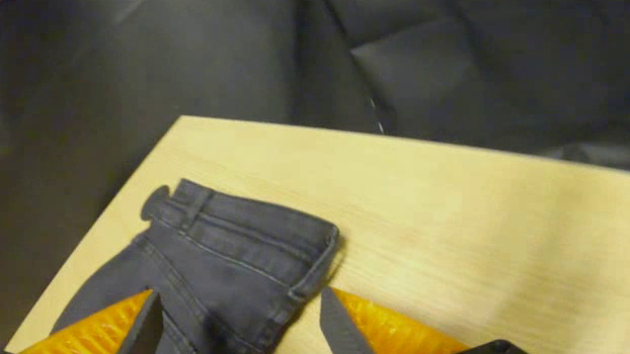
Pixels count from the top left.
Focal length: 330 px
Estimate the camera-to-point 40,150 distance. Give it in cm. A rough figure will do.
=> approx. 34 cm
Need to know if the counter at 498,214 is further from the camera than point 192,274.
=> no
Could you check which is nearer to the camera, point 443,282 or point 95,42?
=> point 443,282
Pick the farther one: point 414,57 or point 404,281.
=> point 414,57
